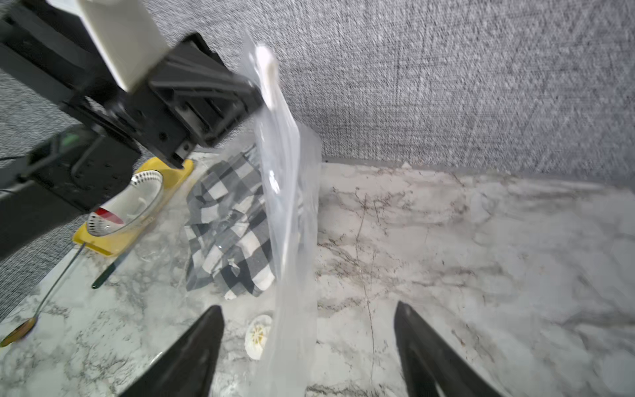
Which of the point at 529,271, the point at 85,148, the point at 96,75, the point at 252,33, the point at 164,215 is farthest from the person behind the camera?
the point at 164,215

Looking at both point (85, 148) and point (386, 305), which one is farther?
point (386, 305)

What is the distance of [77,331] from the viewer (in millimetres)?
441

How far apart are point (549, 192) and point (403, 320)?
47.1 cm

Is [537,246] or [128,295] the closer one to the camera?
[537,246]

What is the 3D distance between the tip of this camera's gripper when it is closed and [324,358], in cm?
27.8

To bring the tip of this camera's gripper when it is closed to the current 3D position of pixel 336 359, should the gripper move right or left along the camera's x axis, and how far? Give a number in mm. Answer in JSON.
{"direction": "right", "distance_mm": 37}

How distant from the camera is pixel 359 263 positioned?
1.267 feet

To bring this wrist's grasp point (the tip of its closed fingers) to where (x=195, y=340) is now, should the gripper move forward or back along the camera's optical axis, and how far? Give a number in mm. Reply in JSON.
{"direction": "back", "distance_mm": 23}

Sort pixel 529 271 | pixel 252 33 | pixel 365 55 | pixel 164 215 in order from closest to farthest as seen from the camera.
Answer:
pixel 529 271 < pixel 365 55 < pixel 252 33 < pixel 164 215

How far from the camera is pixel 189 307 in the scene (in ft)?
1.357

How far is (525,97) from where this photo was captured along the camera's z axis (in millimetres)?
357

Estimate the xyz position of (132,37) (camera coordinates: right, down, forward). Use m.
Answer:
(-0.119, -0.097, 0.148)

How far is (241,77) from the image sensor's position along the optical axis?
151 millimetres

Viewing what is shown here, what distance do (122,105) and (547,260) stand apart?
52.1 cm

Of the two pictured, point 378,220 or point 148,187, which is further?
point 148,187

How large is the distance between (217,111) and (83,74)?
114mm

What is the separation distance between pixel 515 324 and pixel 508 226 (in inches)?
5.67

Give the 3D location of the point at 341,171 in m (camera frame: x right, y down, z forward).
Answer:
(0.076, -0.048, 0.534)

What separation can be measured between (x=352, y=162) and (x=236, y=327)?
1.311 ft

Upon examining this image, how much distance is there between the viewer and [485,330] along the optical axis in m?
0.291

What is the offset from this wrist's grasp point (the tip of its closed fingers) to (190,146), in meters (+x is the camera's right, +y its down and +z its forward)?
(-0.104, -0.089, 0.099)

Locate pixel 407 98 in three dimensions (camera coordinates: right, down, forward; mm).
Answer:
(191, -171, 430)

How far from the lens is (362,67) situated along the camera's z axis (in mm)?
425

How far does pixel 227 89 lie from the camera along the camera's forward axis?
0.149 metres

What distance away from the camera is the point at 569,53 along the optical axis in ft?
0.999

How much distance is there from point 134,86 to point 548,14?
0.474m
